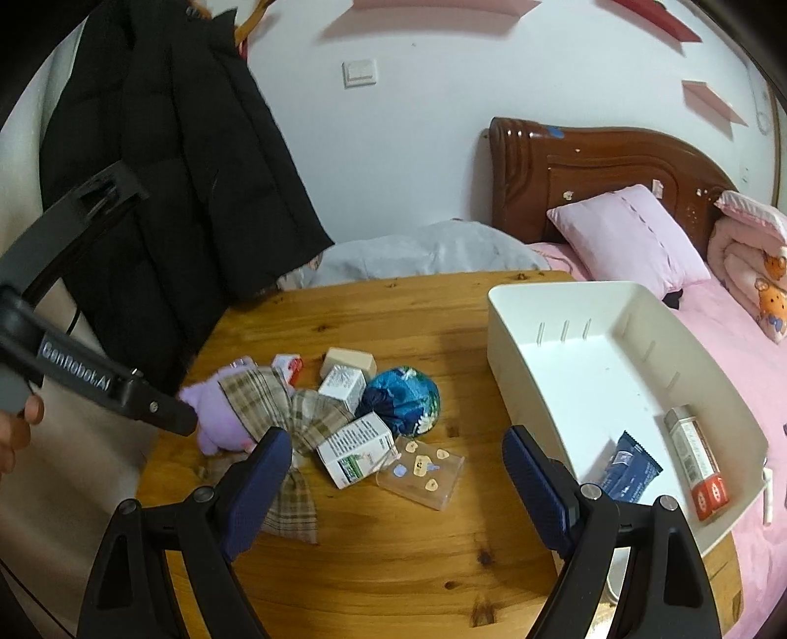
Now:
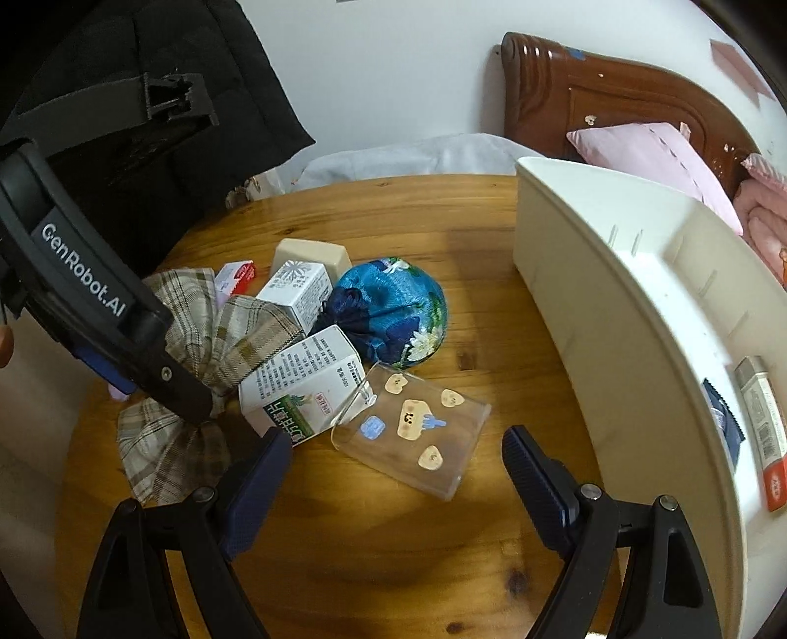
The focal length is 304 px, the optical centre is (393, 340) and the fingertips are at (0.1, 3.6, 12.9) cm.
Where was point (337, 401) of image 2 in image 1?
[378, 457]
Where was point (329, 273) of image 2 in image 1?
[365, 375]
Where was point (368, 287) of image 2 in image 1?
[392, 388]
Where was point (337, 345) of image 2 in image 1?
[378, 426]
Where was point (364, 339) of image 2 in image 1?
[390, 420]
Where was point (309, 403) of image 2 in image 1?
[362, 459]
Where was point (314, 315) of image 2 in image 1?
[356, 403]
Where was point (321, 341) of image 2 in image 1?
[366, 422]
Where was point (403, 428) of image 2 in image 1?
[416, 470]
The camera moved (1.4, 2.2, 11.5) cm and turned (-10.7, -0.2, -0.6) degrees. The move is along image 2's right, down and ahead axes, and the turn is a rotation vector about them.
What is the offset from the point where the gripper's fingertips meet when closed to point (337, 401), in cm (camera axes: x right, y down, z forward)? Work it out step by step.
In image 1: (378, 457)
Lens distortion: small
Corrected for the turn = (378, 457) rotated by (10.7, 0.2, 0.6) degrees = (379, 395)
Parallax in x = 379 − 337 = 42 px
Pixels from centre = 379 − 393 = -14 px
Depth = (focal length × move right − pixels from centre × move ahead) / parallax = (304 × 1.4 − (-14) × 11.5) / 42 = (425.6 − (-161)) / 42 = 586.6 / 42 = 14.0 cm
Right of the camera = (x − centre x) × depth / focal length = (337 − 393) × 14.0 / 304 = -2.6 cm
Down from the camera = (y − centre y) × depth / focal length = (401 − 340) × 14.0 / 304 = 2.8 cm
Offset = (right, down, depth) − fingertips = (-2.6, 2.8, 14.0) − (0.1, 3.6, 12.9) = (-2.7, -0.8, 1.1) cm
Would the fingertips close on that exact spot? maybe
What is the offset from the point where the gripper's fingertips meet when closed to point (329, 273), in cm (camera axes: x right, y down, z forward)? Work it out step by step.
In image 1: (365, 375)
Lens distortion: small
Corrected for the turn = (365, 375) rotated by (10.7, 0.2, 0.6) degrees = (366, 318)
Parallax in y = 318 − 273 = 45 px
Pixels from centre = 318 − 340 = -22 px
Depth = (focal length × move down − pixels from centre × move ahead) / parallax = (304 × 2.2 − (-22) × 11.5) / 45 = (668.8 − (-253)) / 45 = 921.8 / 45 = 20.5 cm
Right of the camera ≈ -4.4 cm
Down from the camera ≈ -4.7 cm
Offset = (right, down, depth) − fingertips = (-4.4, -4.7, 20.5) − (0.1, 3.6, 12.9) = (-4.5, -8.3, 7.6) cm
Would the fingertips close on that exact spot? no
